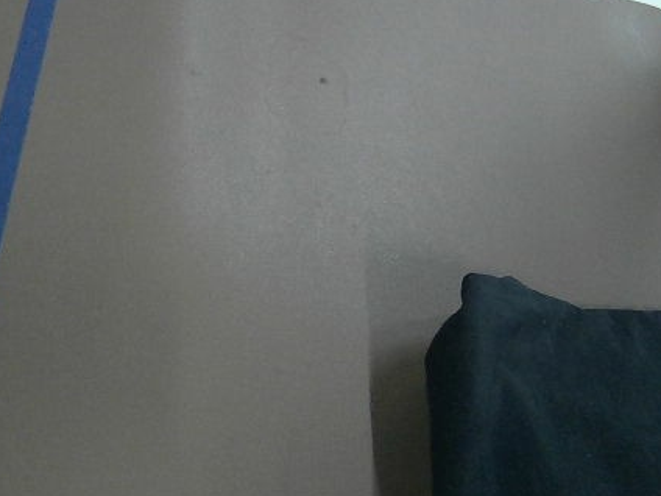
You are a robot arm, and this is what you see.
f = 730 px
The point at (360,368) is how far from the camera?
0.278 metres

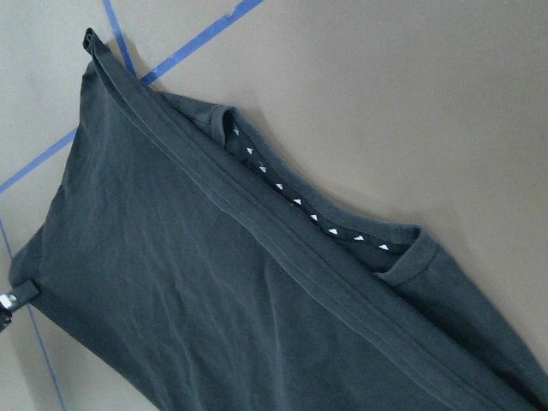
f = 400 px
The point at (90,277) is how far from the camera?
0.491 metres

